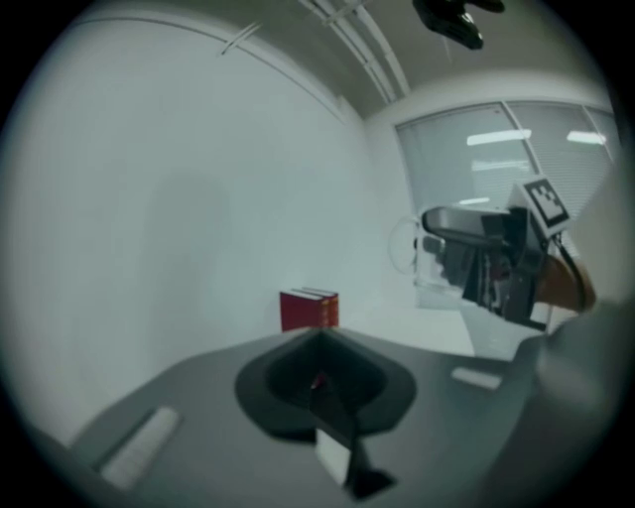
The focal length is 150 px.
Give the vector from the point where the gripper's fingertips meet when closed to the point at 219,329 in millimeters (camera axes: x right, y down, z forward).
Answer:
(-267, 147, 216)

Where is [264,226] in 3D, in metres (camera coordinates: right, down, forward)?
(-0.168, -0.084, 0.446)

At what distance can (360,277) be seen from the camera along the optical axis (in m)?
0.869

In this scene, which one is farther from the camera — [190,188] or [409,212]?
[409,212]

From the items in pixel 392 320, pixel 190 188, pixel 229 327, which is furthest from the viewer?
pixel 392 320

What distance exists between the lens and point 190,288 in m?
0.287

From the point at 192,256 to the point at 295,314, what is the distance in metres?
0.309

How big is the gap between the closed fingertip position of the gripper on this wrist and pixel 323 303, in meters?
0.272

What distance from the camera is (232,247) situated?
14.64 inches

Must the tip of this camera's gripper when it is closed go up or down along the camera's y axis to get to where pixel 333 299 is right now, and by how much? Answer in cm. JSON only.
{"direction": "down", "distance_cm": 7.3}

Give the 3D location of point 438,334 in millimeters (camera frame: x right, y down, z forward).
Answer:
(564, 384, 544)

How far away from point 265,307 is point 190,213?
333 millimetres

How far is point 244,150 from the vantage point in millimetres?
392

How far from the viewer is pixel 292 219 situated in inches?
20.79

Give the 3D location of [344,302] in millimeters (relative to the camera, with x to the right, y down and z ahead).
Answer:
(135, 250, 745)

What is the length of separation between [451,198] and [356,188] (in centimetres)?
70.3

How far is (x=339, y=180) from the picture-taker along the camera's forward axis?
2.539ft

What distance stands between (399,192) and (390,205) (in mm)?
126

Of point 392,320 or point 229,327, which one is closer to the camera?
point 229,327

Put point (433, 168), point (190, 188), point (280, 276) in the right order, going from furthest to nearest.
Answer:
point (433, 168)
point (280, 276)
point (190, 188)

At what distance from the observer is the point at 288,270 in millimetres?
505

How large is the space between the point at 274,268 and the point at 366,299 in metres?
0.688

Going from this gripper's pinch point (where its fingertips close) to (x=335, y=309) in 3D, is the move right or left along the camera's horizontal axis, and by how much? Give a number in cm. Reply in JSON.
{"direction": "right", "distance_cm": 4.1}

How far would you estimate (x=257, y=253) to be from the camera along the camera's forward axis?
425 mm

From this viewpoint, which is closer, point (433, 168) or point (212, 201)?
point (212, 201)

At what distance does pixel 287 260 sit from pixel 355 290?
1.604 feet

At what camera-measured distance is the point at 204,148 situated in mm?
302
